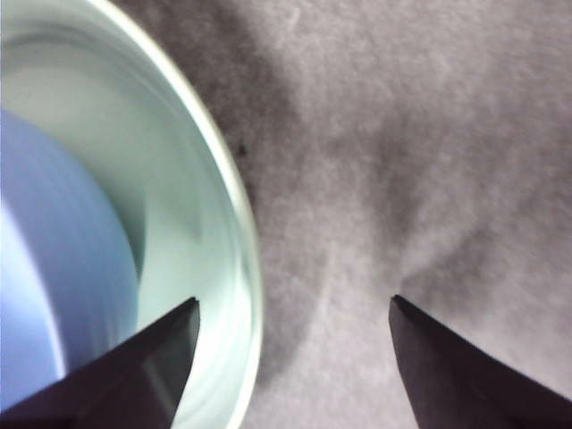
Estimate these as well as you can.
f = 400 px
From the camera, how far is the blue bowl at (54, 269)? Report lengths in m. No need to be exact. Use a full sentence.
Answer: The blue bowl at (54, 269) is at a depth of 0.09 m.
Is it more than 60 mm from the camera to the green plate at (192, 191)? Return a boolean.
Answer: true
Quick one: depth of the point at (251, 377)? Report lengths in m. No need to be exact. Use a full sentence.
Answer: The distance from the camera to the point at (251, 377) is 0.12 m.
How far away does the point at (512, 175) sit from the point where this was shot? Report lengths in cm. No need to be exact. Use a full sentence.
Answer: The point at (512, 175) appears at a camera distance of 11 cm.
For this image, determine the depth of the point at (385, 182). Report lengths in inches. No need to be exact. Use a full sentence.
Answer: From the lens, the point at (385, 182) is about 5 in away.
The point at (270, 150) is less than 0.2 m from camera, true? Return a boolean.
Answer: true
